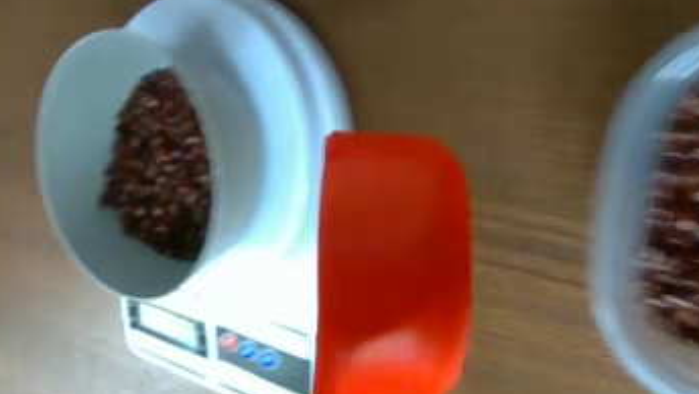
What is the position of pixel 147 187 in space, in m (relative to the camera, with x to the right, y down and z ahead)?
(-0.103, -0.004, 0.335)

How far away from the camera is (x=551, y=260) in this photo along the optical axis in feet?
0.93

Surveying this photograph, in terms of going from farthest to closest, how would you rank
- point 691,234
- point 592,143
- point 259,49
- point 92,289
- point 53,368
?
1. point 53,368
2. point 92,289
3. point 259,49
4. point 592,143
5. point 691,234

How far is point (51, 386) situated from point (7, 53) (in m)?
0.26

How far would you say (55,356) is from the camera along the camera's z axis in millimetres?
494

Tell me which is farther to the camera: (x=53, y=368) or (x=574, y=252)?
(x=53, y=368)

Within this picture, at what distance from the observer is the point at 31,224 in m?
0.48

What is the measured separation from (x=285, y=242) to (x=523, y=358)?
0.12 meters

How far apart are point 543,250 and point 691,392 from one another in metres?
0.10

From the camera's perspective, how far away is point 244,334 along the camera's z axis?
0.35m

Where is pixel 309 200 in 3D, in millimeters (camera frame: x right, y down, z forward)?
(-18, 2, 303)

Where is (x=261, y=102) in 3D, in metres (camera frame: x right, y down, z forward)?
(-0.040, -0.043, 0.302)

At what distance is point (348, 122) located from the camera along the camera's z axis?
313 mm

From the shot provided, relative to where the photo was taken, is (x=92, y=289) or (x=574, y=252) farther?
(x=92, y=289)

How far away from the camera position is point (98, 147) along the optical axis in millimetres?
339

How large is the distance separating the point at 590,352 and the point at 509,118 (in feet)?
0.34

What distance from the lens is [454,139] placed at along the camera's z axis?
298 mm

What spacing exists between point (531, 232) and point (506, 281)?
25mm

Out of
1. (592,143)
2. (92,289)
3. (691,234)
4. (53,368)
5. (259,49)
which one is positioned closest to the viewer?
(691,234)

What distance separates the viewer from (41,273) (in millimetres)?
486

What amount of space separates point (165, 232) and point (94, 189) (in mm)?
45

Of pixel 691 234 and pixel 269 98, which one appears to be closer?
pixel 691 234

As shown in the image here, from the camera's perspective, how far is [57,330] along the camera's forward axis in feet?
1.60
